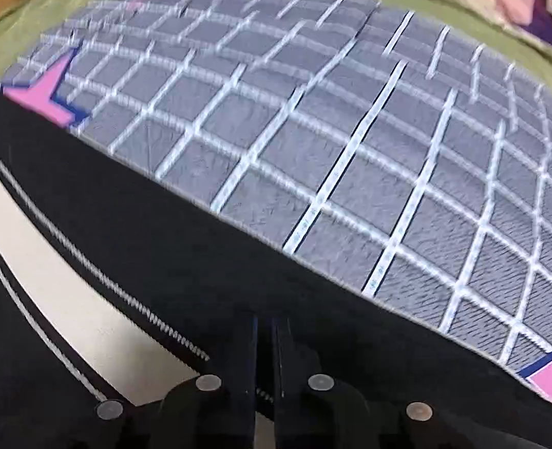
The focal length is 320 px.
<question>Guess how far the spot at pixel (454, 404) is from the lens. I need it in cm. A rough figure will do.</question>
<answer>It's roughly 10 centimetres from the lens.</answer>
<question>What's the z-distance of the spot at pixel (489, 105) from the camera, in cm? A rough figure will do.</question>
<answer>21 centimetres.</answer>
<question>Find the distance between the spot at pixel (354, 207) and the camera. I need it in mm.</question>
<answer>153 millimetres or so.</answer>
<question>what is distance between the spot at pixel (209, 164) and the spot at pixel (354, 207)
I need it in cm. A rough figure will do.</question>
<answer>approx 8 centimetres</answer>
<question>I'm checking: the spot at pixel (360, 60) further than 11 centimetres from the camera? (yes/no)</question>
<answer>yes</answer>
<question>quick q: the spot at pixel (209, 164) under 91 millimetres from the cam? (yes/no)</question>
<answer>no</answer>
